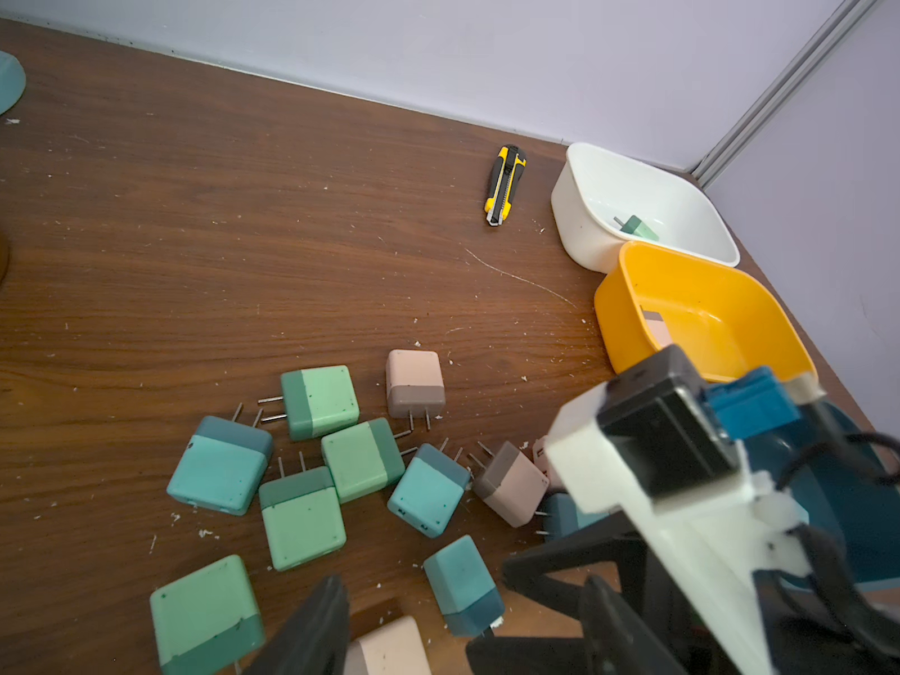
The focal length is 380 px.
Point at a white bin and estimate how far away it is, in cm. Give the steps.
Position in the image: (606, 184)
Endpoints: (551, 193), (739, 257)
Size in pixels = sqrt((739 - 551)^2 + (257 - 193)^2) = 199 px
True size ≈ 26.0 cm
Depth = focal length * true size / size in pixels = 380 * 26.0 / 199 = 49.6 cm
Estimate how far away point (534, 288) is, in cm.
42.5
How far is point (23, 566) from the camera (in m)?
0.19
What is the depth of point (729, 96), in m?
0.65
